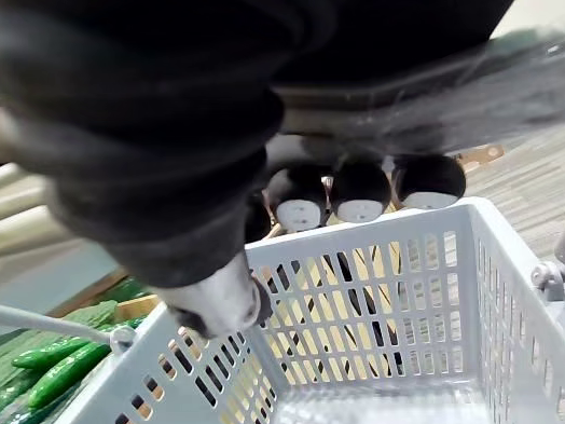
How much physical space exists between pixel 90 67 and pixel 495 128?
0.087 m

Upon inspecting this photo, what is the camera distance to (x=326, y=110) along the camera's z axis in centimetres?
8.5

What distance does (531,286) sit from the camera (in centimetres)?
14.3

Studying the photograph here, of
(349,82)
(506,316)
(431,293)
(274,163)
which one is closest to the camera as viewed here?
(349,82)

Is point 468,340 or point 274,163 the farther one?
point 468,340

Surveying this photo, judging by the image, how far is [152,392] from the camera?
22.7cm

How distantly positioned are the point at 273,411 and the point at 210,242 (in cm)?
35.0

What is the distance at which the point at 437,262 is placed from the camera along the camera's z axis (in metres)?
0.274

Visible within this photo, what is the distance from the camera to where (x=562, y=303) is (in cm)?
12.7

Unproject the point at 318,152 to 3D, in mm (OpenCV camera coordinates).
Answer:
(11, -18, 101)

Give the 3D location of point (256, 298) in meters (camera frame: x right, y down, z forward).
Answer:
(-0.008, 0.028, 0.103)

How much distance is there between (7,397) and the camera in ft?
1.375

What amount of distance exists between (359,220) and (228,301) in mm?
52

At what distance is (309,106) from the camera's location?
0.278 feet

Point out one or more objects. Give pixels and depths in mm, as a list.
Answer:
- basket handle (498,63): 67 mm

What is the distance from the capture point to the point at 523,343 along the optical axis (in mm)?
162

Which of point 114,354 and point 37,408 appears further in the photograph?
point 37,408

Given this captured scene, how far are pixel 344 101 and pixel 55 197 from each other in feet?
0.215
